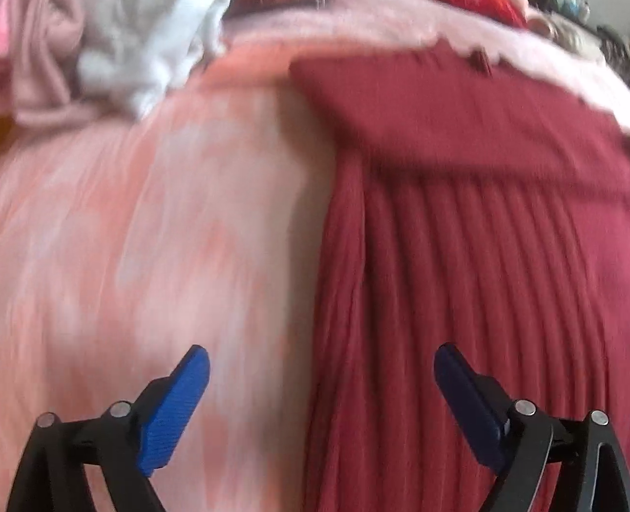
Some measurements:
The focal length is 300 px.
Question: Find the distance between the pink patterned bed cover near (102, 247) and the camera. Tell me briefly.
Answer: 195 millimetres.

Question: Find the distance between the dark red ribbed garment near (493, 243) and the camera. Tell me briefly.
Answer: 172 millimetres.

Question: Find the distance between the spot at pixel (452, 504) and the camera. Tell me briefly.
Answer: 112 millimetres.

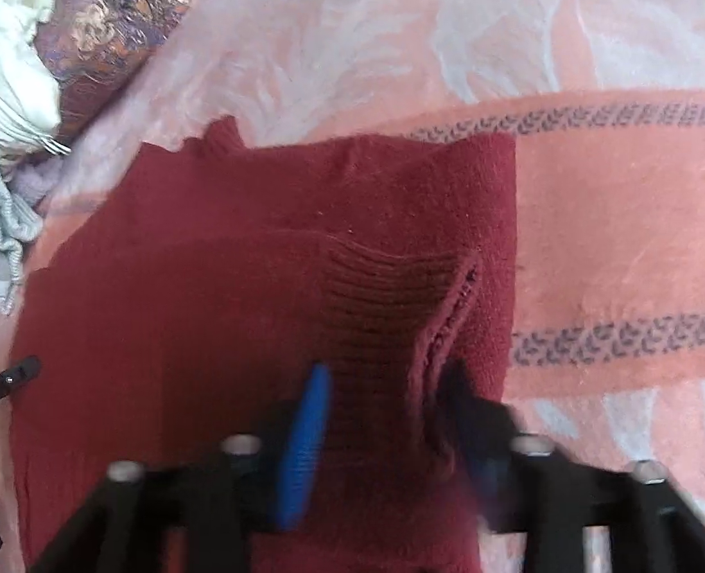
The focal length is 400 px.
Question: Find the distance between the spot at pixel (239, 468) and the camera. Tell me briefly.
Answer: 72 millimetres.

Question: Find the distance between the spot at pixel (141, 544) and the camera. Tell me briefly.
Answer: 55 millimetres.

Question: Find the distance between the spot at pixel (65, 224) and the camera. Tell me briefly.
Answer: 368 millimetres.

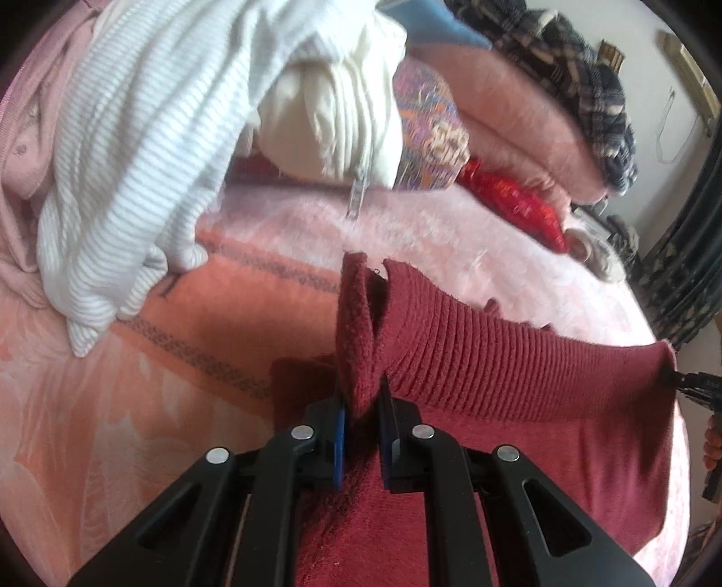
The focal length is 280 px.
Question: Find the distance between the spot at pixel (360, 456) and the camera. Tell me briefly.
Answer: 99 millimetres.

Question: Find the distance between the spot at pixel (481, 458) and the camera. Tell me briefly.
Answer: 69 millimetres.

Question: Find the distance between the spot at pixel (247, 485) and the camera. Tell me briefly.
Answer: 63 millimetres.

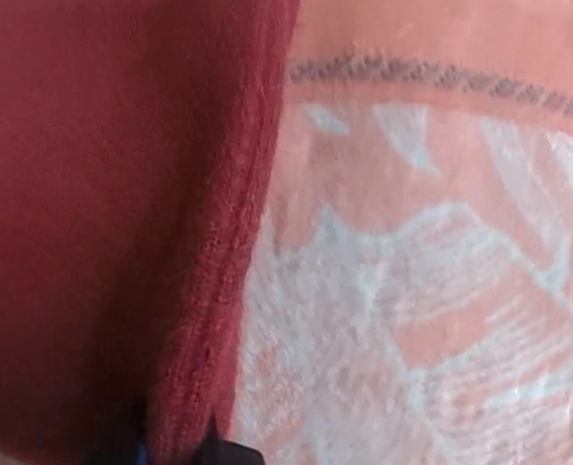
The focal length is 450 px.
Question: Find the distance between the pink plush blanket near (498, 300) and the camera. Tell me briefly.
Answer: 137 millimetres.

Question: Find the distance between the spot at pixel (66, 156) and the camera. Tell me briefly.
Answer: 158 millimetres.

Question: Find the distance between the spot at pixel (360, 118) and the camera. Tell me briefly.
Answer: 171 millimetres.

